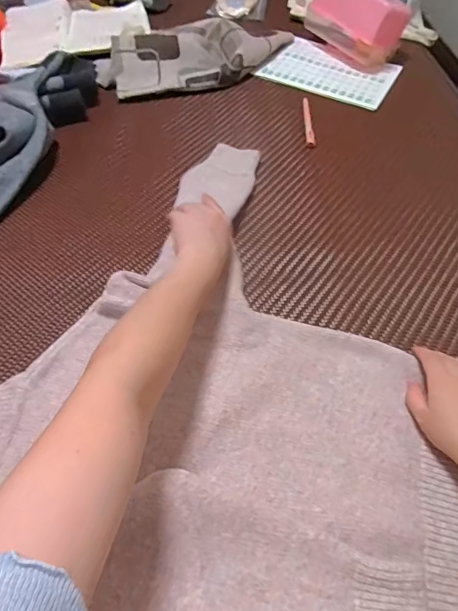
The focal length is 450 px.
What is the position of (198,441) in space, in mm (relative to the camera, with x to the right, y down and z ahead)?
(-30, 135, 439)

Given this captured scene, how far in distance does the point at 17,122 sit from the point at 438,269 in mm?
654

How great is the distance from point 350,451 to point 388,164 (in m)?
0.492

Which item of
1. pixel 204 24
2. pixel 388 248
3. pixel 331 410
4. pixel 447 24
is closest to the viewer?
pixel 331 410

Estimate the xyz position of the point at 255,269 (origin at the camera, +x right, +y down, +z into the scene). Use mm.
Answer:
(35, -48, 598)

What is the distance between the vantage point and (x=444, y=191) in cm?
68.6

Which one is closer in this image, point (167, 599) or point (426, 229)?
point (167, 599)

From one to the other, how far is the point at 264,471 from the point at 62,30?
1030mm

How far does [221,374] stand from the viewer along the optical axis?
48.4 centimetres

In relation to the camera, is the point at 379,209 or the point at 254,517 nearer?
the point at 254,517

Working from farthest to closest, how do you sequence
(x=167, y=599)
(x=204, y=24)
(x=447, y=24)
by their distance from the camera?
(x=447, y=24) → (x=204, y=24) → (x=167, y=599)

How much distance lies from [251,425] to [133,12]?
41.39 inches

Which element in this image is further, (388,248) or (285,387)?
(388,248)

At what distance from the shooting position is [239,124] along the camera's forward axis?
80.1 centimetres

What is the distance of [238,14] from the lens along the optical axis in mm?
1064

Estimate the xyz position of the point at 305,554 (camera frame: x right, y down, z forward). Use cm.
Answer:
(6.5, 21.3, 38.1)

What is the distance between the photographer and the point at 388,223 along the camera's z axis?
65.2 centimetres

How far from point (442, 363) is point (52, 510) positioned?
393mm

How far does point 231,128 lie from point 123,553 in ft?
2.215

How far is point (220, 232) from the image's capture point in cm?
52.9

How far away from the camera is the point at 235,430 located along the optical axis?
0.451 m

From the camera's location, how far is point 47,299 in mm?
573

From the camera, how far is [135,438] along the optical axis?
301 millimetres
